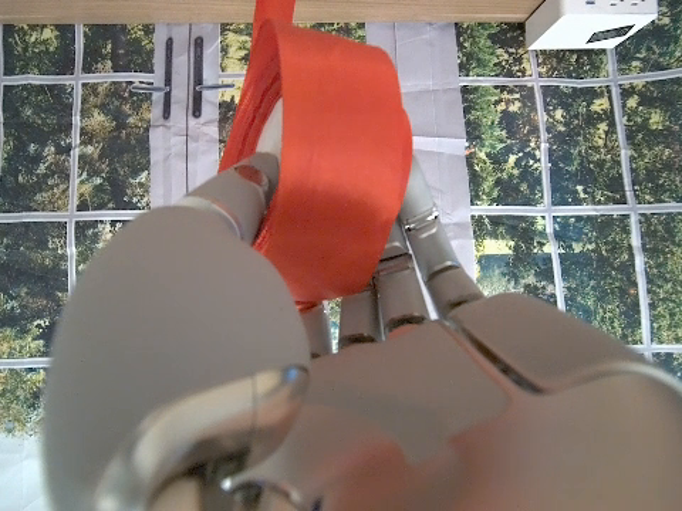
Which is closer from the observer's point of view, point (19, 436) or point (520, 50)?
point (19, 436)

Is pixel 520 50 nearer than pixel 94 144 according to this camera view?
No

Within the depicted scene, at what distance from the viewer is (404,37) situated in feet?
1.754

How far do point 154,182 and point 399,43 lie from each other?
438mm

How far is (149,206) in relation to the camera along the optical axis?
44.6 centimetres

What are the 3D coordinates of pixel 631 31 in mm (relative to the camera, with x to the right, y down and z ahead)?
(431, -309, 537)

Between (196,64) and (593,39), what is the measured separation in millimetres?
615

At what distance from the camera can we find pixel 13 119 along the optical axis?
1.418 feet

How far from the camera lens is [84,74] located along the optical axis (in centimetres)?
45.1

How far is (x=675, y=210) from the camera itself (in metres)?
0.555

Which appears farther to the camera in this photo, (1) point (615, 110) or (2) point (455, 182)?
(1) point (615, 110)

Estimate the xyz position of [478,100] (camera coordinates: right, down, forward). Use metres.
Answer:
(0.216, -0.229, 0.543)

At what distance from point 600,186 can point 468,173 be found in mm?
212

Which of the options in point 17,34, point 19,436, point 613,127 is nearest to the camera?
point 19,436

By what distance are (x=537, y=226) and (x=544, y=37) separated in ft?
0.874

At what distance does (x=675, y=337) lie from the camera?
0.534m

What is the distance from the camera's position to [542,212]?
21.12 inches

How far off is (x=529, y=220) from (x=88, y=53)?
0.725 meters

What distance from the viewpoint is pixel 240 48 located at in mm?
486

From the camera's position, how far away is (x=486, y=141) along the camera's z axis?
536mm

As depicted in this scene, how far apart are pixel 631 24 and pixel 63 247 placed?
0.887m

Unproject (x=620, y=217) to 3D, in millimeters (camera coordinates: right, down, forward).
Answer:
(430, -53, 548)

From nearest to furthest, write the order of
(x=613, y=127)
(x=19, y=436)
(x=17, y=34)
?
(x=19, y=436) < (x=17, y=34) < (x=613, y=127)
